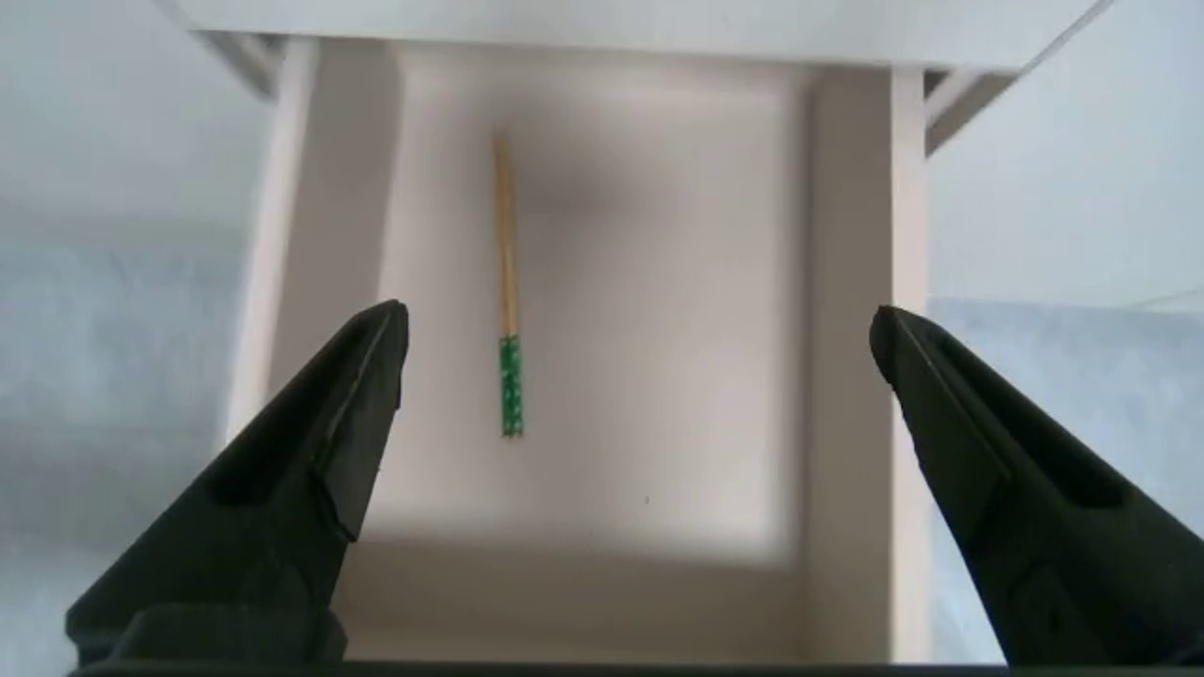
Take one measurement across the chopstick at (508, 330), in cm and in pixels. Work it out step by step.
Actual size ≈ 22.1 cm
Edge pixels: (502, 136), (512, 436)
Size in pixels = sqrt((512 - 502)^2 + (436 - 136)^2) = 300 px
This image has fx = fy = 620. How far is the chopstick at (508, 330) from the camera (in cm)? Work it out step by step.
Depth = focal length * actual size / size in pixels = 620 * 22.1 / 300 = 45.7 cm
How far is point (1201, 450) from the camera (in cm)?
76.0
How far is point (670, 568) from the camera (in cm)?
43.4
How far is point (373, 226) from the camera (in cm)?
43.3
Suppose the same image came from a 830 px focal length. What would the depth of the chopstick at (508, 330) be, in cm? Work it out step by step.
Depth = focal length * actual size / size in pixels = 830 * 22.1 / 300 = 61.1 cm
